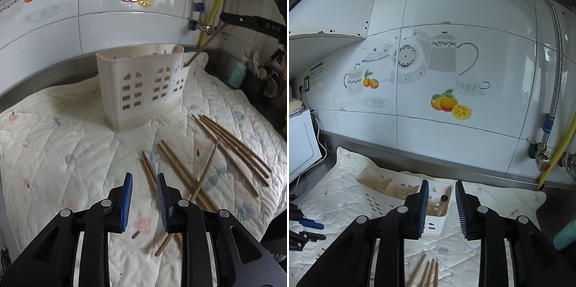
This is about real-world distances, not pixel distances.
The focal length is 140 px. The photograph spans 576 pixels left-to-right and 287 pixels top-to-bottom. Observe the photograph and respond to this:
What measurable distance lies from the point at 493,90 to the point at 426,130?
0.197 m

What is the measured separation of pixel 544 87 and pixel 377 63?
0.437 metres

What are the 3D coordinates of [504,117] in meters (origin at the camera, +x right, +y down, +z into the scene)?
(0.167, -0.062, 0.283)

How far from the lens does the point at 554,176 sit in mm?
279

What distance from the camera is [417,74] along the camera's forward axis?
302 millimetres

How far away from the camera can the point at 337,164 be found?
19.21 inches

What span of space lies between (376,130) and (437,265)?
41.8 centimetres

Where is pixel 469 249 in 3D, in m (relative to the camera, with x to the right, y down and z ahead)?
(0.086, 0.254, 0.243)

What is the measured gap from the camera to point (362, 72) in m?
0.342

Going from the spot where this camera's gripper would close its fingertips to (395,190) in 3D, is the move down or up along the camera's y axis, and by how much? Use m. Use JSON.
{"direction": "down", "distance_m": 0.058}

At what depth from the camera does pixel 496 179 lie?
33.3 cm

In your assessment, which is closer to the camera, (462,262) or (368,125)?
(462,262)

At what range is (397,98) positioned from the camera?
13.67 inches

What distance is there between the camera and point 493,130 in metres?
0.306

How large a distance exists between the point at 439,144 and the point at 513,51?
30.7 cm

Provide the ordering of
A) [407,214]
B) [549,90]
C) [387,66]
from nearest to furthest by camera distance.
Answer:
1. [407,214]
2. [549,90]
3. [387,66]

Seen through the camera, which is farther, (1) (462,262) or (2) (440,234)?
(2) (440,234)

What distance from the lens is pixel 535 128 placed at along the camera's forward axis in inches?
10.37

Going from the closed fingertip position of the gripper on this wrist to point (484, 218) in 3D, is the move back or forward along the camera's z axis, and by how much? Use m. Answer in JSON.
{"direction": "back", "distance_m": 0.061}

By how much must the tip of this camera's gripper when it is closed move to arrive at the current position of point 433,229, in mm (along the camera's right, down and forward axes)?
(-10, 148, 130)

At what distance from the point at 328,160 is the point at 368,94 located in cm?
41.9

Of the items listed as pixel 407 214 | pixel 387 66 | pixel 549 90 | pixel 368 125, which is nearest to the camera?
pixel 407 214

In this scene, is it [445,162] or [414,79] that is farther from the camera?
[445,162]

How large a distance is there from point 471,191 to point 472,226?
31.0cm

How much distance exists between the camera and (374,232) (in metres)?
0.062

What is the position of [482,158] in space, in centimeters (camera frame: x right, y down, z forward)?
(13.3, 3.8, 34.5)

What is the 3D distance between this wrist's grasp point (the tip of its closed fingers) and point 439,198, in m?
0.168
